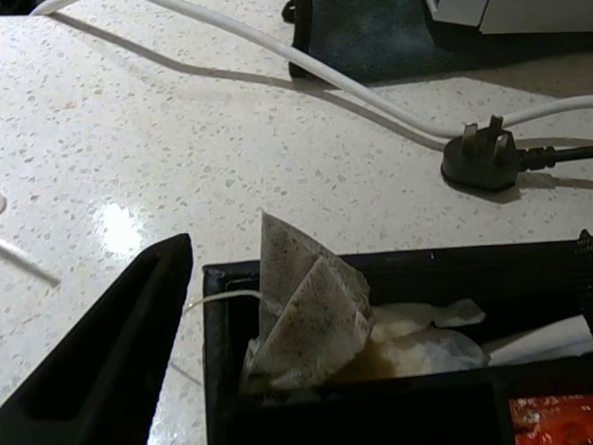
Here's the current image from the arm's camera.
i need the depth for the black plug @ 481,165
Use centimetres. 28.2 cm
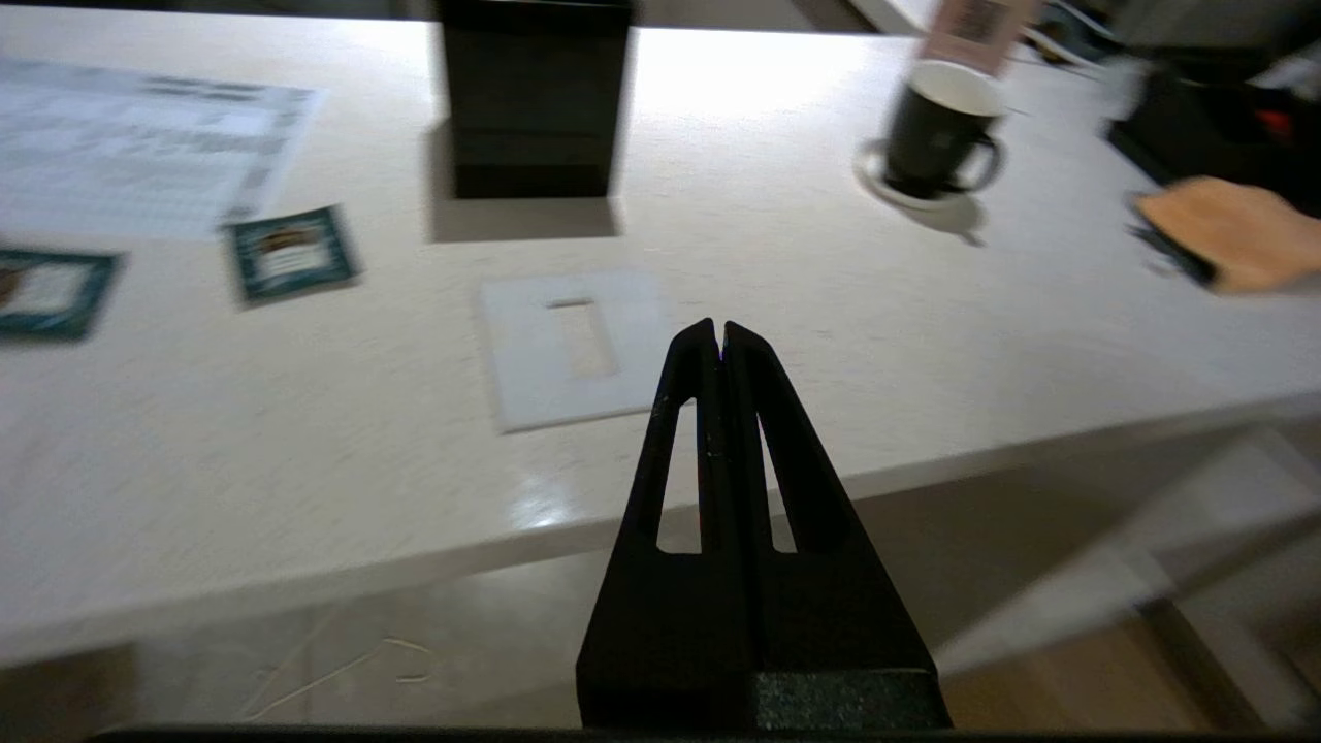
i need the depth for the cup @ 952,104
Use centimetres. 60.6 cm
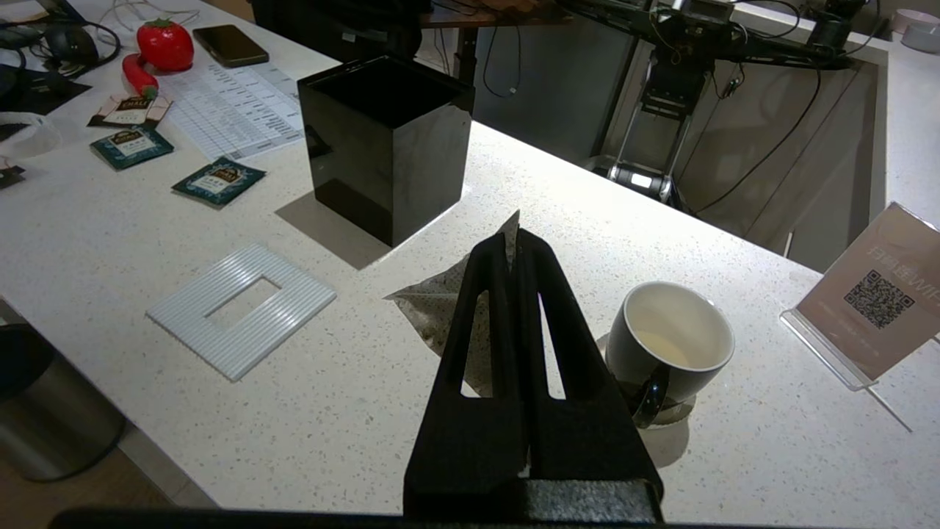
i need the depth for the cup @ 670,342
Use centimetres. 40.8 cm
